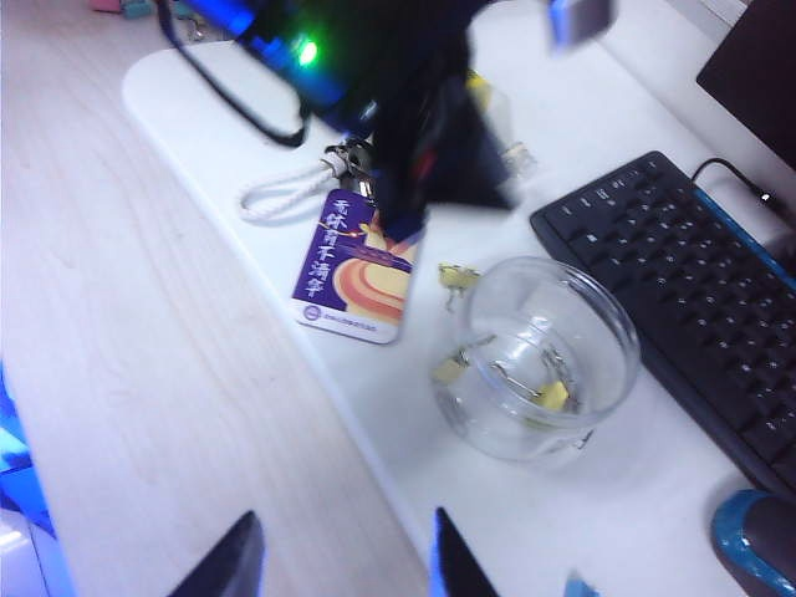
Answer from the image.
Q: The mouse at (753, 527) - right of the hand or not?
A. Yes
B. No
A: A
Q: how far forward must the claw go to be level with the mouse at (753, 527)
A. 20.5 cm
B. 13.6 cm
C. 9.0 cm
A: B
